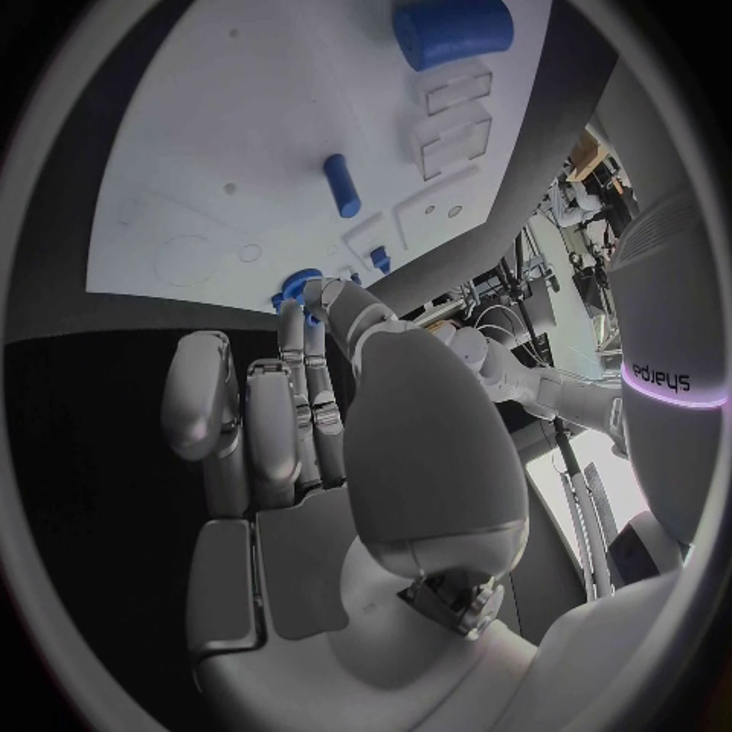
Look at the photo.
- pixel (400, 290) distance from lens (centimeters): 49.0
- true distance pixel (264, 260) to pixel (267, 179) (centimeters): 8.7
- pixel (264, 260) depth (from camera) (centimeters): 19.2
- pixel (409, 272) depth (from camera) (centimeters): 41.0
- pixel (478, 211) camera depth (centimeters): 25.9
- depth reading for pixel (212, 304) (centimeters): 20.7
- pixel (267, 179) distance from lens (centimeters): 11.4
